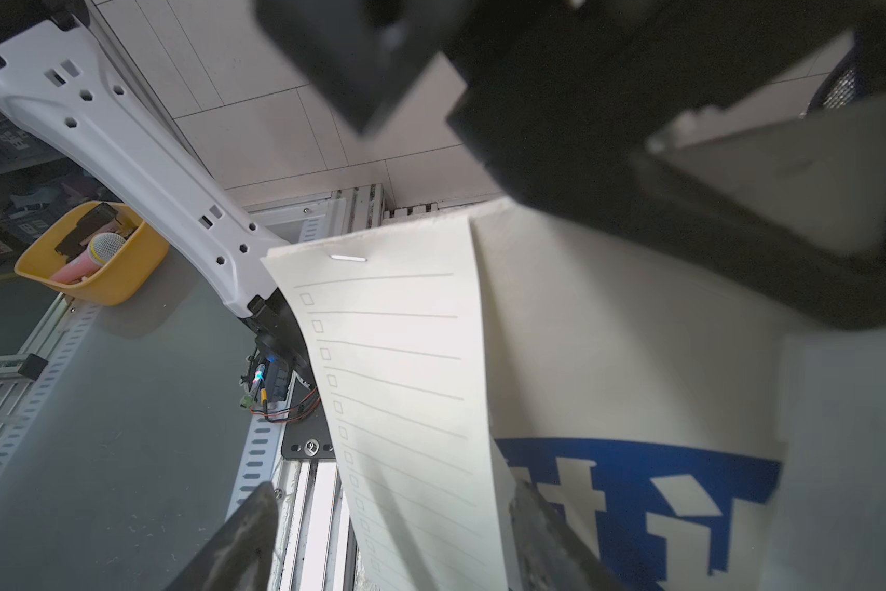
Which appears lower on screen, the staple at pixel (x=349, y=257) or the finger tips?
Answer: the finger tips
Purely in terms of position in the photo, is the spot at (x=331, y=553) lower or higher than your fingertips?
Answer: lower
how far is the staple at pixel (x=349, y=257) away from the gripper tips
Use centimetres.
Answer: ~6.5 centimetres
